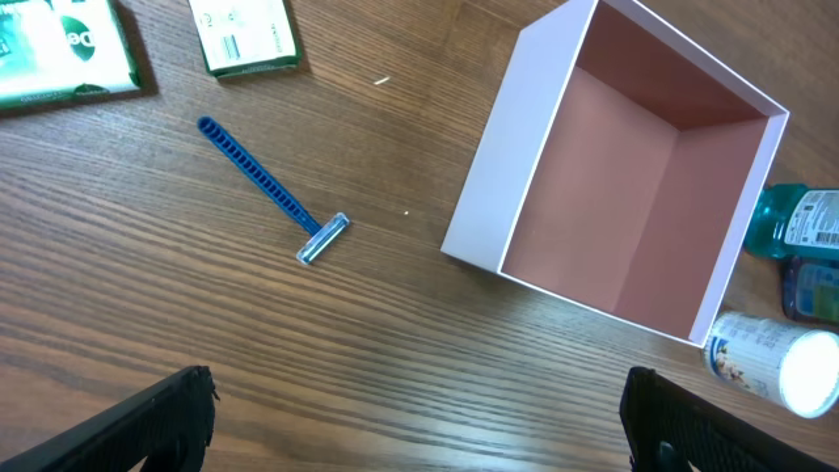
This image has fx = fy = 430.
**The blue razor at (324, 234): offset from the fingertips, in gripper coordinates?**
The TCP reaches the blue razor at (324, 234) after a tool-frame translation of 0.066 meters left, 0.056 meters down and 0.196 meters forward.

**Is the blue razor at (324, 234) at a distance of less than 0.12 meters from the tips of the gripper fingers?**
no

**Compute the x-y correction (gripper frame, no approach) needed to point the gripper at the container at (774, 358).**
To center the container at (774, 358) on the tool axis, the gripper moves 0.318 meters right and 0.192 meters down.

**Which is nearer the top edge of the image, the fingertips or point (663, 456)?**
The fingertips are nearer the top of the image than point (663, 456).

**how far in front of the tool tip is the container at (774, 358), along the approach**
I'd say 0.222 meters.

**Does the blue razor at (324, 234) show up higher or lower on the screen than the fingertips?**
The blue razor at (324, 234) is higher in the 2D image.

